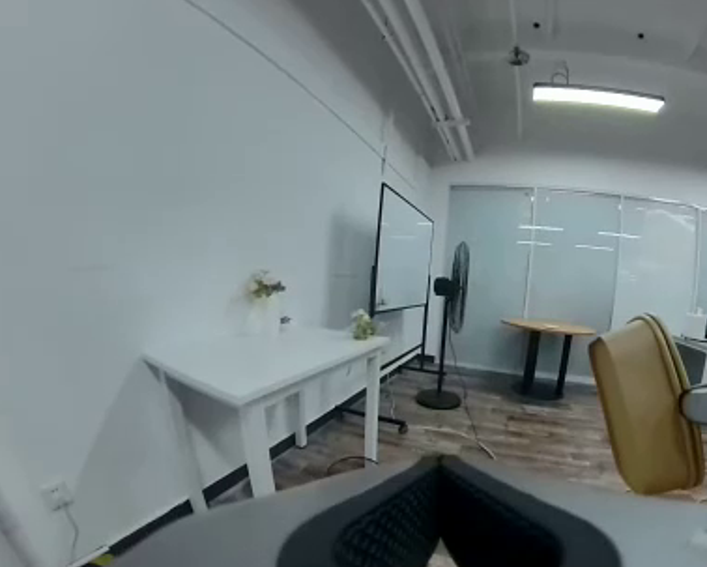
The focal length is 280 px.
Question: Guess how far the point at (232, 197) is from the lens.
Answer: 1.34 meters.

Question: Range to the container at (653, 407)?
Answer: 0.12 meters.

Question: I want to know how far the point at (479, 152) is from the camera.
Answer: 3.45 meters.

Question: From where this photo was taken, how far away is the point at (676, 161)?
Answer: 2.07 meters.

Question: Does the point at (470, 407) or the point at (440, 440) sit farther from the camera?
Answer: The point at (470, 407).

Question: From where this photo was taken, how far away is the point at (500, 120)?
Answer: 3.32 meters.

